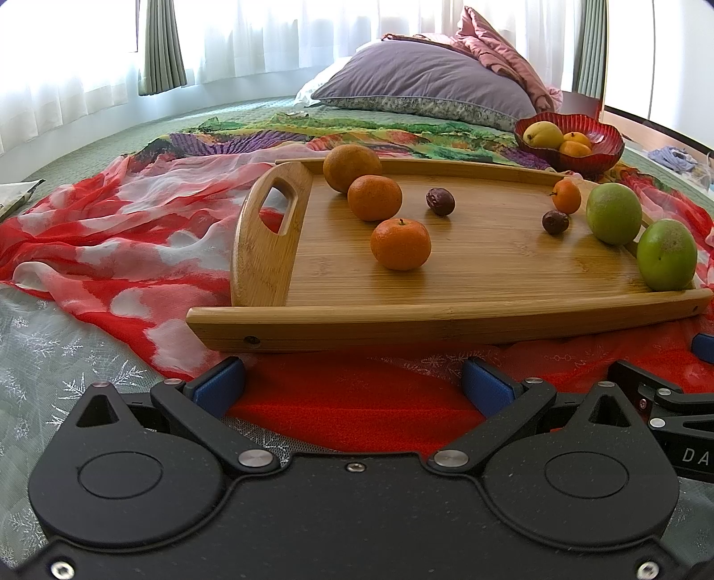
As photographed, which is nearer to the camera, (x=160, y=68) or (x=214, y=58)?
(x=160, y=68)

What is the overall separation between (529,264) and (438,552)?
21.0 centimetres

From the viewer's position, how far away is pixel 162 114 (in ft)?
4.61

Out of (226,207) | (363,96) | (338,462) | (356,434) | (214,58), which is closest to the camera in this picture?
(338,462)

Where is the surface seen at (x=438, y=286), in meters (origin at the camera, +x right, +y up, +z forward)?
(0.049, -0.003, 0.191)

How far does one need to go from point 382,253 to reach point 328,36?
1.57 metres

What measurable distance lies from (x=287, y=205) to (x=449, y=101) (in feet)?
2.36

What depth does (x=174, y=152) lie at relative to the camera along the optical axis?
17.43 inches

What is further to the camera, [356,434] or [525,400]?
[356,434]

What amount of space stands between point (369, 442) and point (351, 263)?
11.7cm

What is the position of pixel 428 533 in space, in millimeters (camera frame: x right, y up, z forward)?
(12, -40, 41)

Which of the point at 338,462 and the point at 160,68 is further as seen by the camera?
the point at 160,68

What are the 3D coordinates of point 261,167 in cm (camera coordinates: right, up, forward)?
(-10.2, 12.3, 33.6)

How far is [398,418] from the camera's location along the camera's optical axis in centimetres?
12.4

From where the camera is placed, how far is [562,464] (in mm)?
51

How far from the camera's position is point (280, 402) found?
13.4 cm

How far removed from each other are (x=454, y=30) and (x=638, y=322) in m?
1.61

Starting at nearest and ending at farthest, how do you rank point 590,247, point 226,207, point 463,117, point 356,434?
point 356,434, point 590,247, point 226,207, point 463,117

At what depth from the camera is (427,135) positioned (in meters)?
0.49

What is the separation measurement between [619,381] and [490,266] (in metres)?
0.11

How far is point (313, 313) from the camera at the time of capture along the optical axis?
0.469 ft

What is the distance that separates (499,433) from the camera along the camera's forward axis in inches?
2.62

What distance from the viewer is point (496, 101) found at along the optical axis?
73.8cm
